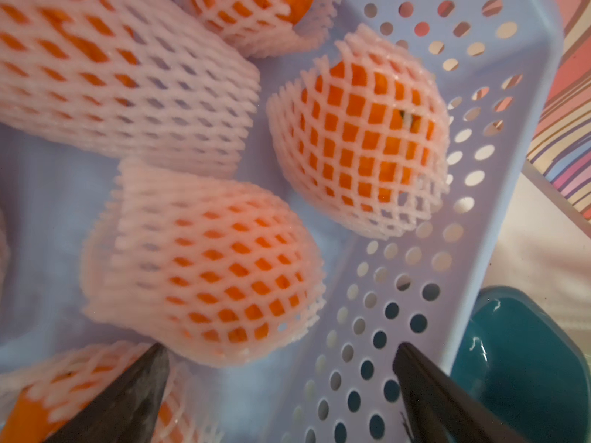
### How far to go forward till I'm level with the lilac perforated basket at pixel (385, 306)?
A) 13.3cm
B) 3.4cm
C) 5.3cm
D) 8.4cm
B) 3.4cm

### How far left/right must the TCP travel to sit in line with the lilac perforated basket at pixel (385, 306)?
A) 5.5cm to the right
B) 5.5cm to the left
A) 5.5cm to the right

